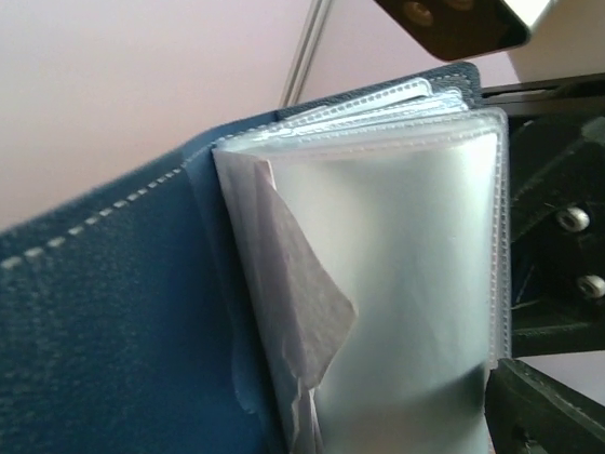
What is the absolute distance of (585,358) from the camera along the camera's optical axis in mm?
704

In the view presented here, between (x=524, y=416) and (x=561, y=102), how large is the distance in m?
0.083

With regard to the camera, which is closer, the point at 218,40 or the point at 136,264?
the point at 136,264

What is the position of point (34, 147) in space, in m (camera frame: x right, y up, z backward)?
(-0.351, 0.104, -0.537)

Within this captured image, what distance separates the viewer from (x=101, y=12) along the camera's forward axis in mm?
518

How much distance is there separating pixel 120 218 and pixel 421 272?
55 millimetres

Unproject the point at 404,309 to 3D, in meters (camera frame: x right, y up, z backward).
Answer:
(0.020, -0.016, -0.084)

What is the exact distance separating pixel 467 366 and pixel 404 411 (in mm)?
16

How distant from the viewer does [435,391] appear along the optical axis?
90 millimetres

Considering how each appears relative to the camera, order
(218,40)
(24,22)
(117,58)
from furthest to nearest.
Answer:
(218,40) > (117,58) > (24,22)

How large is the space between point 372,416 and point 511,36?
0.334ft

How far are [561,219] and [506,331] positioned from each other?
3.2cm

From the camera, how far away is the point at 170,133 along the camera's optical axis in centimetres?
70.7

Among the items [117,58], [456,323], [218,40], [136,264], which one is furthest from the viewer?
[218,40]

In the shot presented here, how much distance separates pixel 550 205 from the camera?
0.339ft

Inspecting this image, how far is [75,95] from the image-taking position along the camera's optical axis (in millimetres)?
545

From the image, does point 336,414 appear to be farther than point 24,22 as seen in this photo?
No

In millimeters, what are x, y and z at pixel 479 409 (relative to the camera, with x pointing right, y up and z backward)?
(40, -42, -97)

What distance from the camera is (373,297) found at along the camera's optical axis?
0.273ft

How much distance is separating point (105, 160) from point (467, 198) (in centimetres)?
65.2

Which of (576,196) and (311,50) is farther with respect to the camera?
(311,50)

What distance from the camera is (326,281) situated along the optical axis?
0.269ft

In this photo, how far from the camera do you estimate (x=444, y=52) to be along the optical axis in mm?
135
